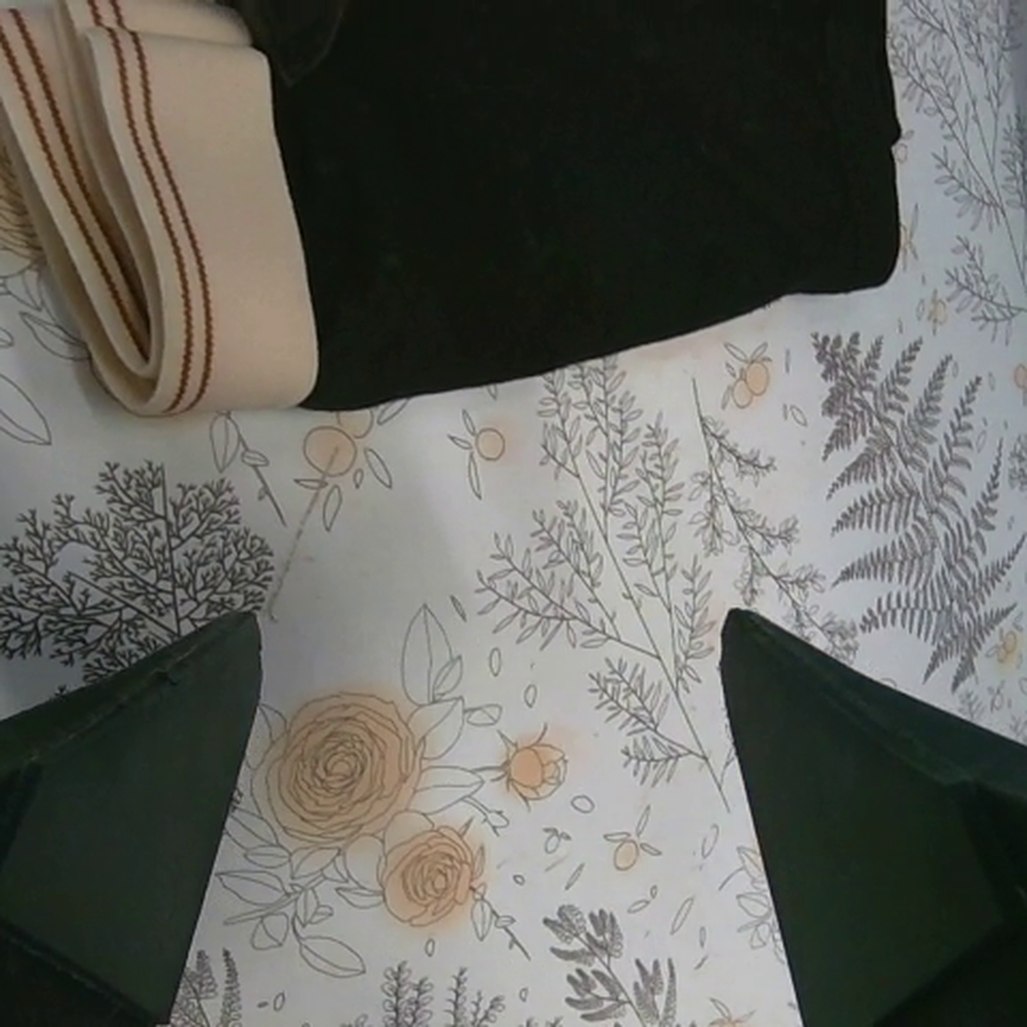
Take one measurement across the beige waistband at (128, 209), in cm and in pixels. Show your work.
Actual span ≈ 4.8 cm
Endpoints: (37, 227), (285, 180)
Span in the image = sqrt((285 - 37)^2 + (227 - 180)^2) = 252 px
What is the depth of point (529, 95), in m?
0.188
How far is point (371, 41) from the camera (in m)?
0.166
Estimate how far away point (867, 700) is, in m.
0.099
